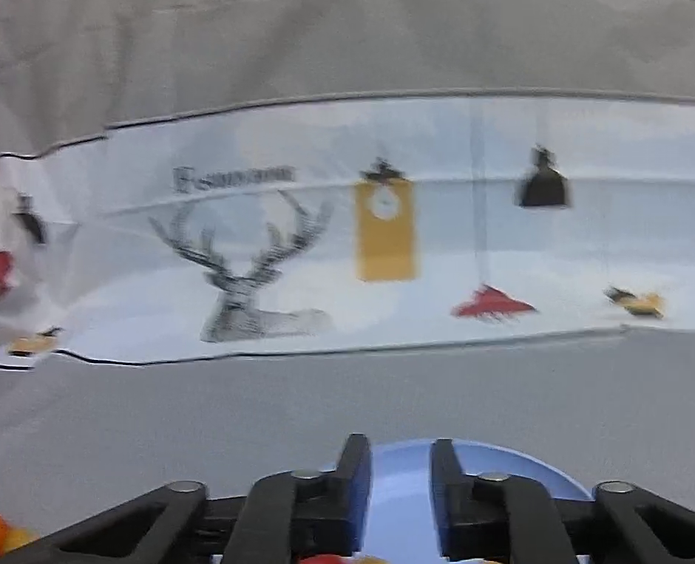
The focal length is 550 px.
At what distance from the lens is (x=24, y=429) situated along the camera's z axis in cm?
39.8

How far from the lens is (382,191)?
1.873 feet

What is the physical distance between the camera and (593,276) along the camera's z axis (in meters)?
0.548

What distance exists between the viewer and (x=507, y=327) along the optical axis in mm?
487

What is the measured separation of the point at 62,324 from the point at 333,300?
31.7 cm

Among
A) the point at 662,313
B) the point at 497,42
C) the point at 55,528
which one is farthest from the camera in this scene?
the point at 497,42

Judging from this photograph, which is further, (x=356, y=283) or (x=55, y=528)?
(x=356, y=283)

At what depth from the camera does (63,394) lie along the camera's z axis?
1.439ft

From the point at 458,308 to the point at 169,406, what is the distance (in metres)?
0.281

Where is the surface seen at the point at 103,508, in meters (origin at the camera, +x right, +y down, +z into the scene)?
(-0.171, 0.151, 0.331)

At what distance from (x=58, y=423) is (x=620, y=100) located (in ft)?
2.050

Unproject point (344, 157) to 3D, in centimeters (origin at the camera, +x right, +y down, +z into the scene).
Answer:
(-0.5, -13.0, 56.5)

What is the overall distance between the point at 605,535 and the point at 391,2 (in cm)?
55.3

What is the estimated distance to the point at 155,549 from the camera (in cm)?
6.9

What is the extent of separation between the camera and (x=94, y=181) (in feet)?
1.879

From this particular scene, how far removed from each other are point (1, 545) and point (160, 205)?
39.3 cm

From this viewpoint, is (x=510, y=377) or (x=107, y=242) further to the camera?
(x=107, y=242)

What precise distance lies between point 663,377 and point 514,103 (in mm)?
310

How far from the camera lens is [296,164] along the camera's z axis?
1.873 feet

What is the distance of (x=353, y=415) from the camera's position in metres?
0.404

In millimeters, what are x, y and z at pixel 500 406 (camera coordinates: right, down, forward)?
(114, 93, 396)

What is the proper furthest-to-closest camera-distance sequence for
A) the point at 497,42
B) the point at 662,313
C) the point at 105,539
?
1. the point at 497,42
2. the point at 662,313
3. the point at 105,539

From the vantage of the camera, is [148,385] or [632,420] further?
[148,385]
